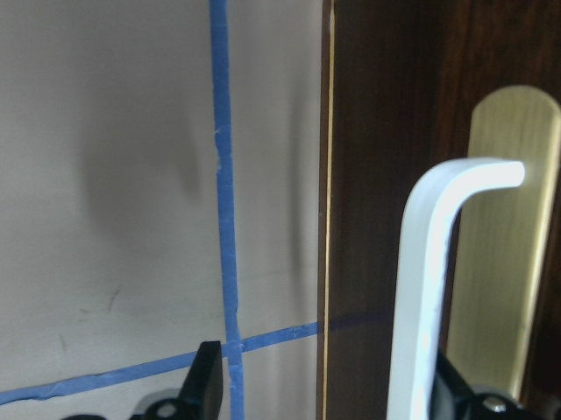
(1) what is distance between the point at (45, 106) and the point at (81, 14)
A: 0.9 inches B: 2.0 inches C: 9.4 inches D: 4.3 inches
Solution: B
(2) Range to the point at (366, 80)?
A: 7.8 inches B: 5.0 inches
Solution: A
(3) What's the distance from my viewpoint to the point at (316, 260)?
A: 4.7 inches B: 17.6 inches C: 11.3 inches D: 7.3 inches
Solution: C
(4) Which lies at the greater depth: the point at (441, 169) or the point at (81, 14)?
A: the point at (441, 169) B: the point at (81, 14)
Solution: B
